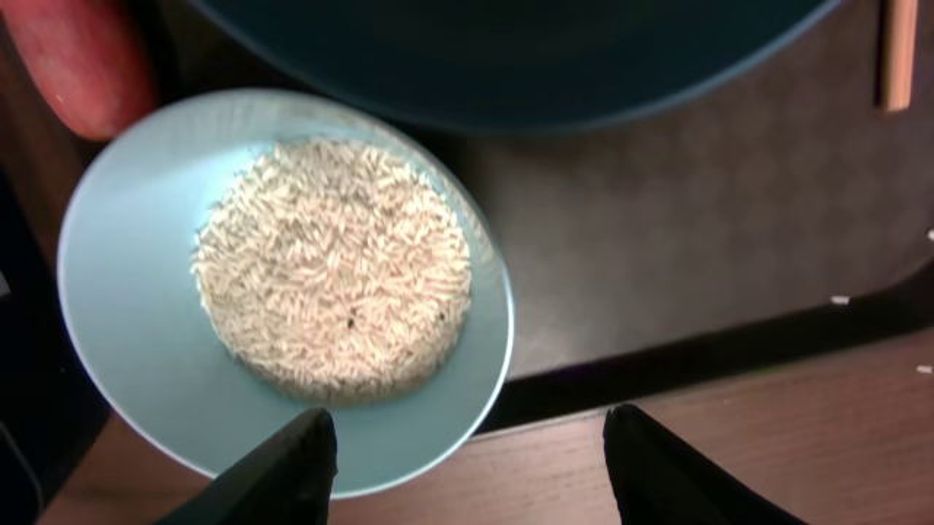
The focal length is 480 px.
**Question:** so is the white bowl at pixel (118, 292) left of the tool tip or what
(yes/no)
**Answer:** yes

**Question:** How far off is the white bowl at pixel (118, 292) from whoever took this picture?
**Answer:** about 0.13 meters

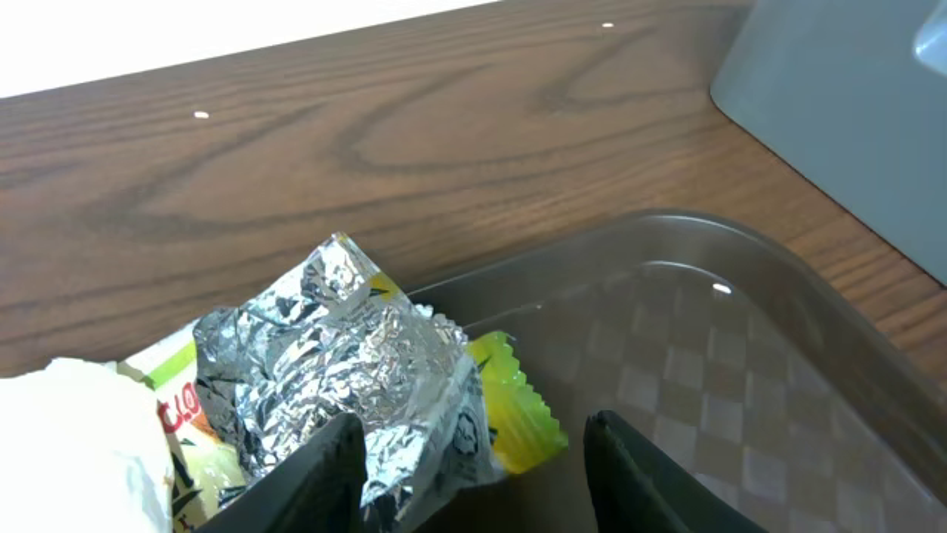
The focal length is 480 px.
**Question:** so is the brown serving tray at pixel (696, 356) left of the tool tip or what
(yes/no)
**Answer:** no

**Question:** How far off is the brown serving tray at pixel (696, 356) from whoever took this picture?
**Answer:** about 0.16 meters

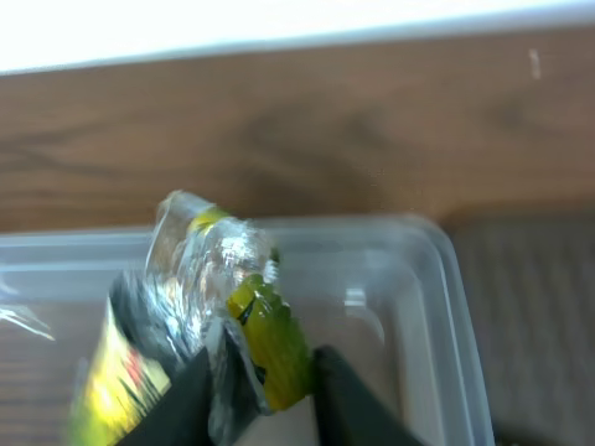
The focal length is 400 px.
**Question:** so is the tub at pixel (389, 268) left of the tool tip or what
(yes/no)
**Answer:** no

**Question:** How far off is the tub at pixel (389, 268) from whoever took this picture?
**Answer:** about 0.21 meters

